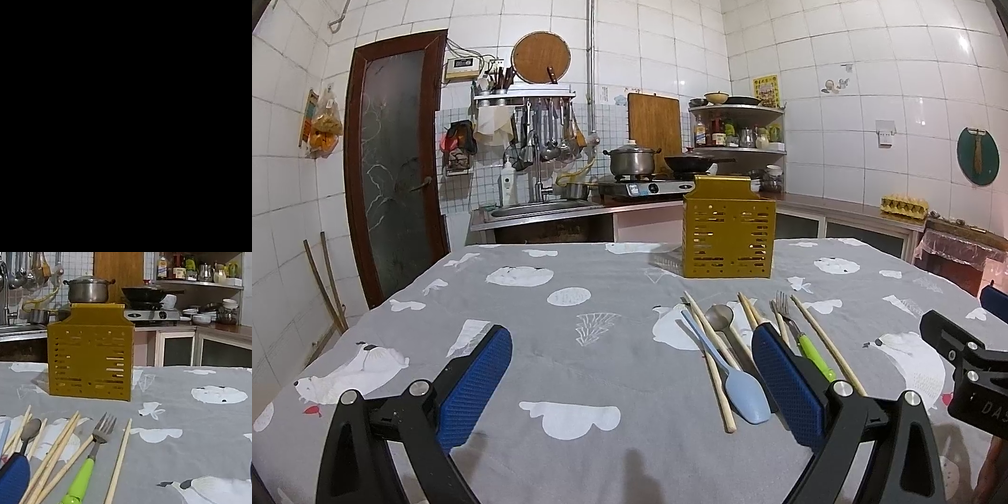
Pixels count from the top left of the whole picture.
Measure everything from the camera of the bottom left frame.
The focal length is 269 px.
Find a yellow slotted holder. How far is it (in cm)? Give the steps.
Pixel: (90, 362)
Endpoints: (47, 350), (133, 352)
Span in pixels = sqrt((133 - 47)**2 + (352 - 350)**2) = 86 px
Actual span ~ 15.2 cm
Depth = focal length * actual span / span in pixels = 269 * 15.2 / 86 = 47.5 cm
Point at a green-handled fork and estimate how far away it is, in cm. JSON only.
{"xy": [90, 467], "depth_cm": 26.5}
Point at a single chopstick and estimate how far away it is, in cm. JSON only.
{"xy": [115, 476], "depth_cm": 25.8}
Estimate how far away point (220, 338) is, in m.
1.587
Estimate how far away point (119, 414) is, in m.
0.411
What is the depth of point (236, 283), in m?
1.957
